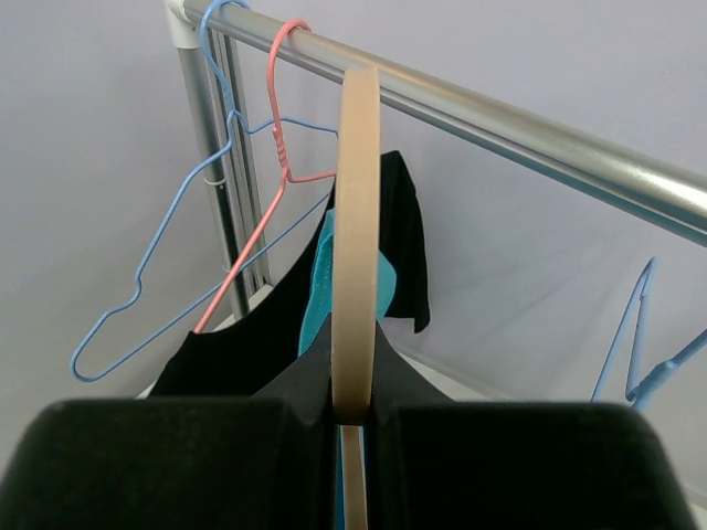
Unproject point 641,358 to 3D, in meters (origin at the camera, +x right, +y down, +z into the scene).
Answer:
(0.350, 0.111, 0.527)

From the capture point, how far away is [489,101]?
179mm

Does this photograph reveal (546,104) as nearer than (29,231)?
Yes

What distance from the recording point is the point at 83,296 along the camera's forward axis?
0.55 meters

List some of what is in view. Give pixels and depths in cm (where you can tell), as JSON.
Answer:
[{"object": "metal rail", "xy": [530, 127], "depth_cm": 16.7}, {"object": "tan hanger", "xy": [356, 221]}]

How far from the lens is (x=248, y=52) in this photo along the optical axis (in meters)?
0.57

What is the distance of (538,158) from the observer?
0.17 meters

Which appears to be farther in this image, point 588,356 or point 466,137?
point 588,356

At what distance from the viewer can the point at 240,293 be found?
1.858ft

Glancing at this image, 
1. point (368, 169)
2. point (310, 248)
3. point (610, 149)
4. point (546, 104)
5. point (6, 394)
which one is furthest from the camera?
point (6, 394)

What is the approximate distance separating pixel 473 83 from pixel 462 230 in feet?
0.60

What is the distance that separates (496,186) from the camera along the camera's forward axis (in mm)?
496

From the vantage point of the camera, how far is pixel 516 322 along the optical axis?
0.60 metres

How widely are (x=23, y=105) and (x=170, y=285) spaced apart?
12.85 inches

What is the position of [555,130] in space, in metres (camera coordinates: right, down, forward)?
(0.075, -0.052, 0.163)

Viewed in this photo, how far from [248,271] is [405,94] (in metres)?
0.68

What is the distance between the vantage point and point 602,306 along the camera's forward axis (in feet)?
1.69

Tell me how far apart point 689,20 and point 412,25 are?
0.775ft
